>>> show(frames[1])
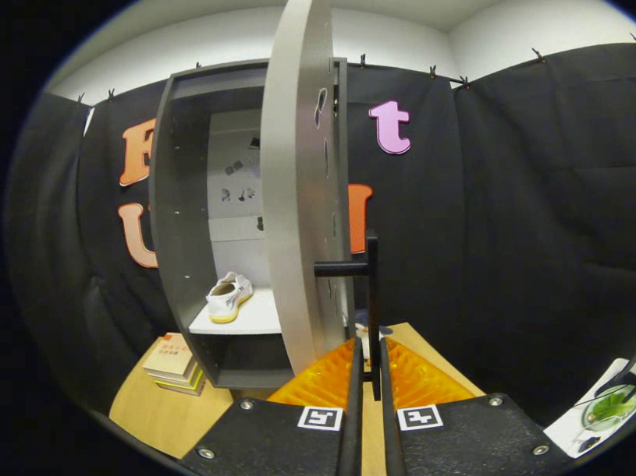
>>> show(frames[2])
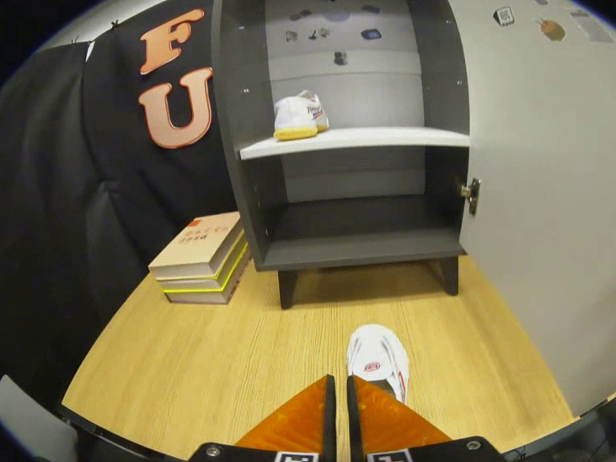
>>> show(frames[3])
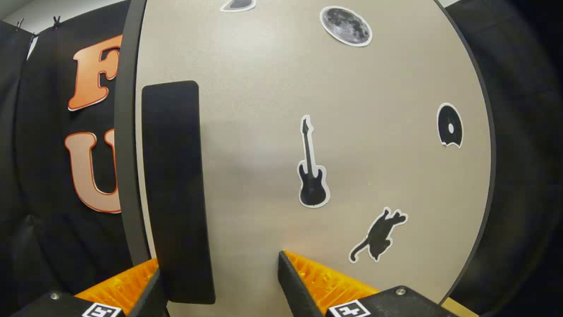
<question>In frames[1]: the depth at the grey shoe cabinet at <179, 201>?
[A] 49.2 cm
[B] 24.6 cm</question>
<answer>A</answer>
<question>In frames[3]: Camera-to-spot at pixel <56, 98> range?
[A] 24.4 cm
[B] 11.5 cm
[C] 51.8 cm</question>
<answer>C</answer>
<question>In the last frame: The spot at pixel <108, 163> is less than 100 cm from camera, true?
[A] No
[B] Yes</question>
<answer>B</answer>
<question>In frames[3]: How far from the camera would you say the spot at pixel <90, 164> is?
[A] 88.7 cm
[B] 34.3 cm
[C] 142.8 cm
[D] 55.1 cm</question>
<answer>D</answer>
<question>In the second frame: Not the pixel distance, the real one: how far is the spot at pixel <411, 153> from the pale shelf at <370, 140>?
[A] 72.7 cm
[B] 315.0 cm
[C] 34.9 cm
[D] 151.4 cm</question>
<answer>C</answer>
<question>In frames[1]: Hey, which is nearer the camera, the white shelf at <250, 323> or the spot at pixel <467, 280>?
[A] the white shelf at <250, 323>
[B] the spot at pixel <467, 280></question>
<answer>A</answer>
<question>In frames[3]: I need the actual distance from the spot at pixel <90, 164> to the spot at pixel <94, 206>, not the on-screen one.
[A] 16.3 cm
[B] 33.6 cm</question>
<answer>A</answer>
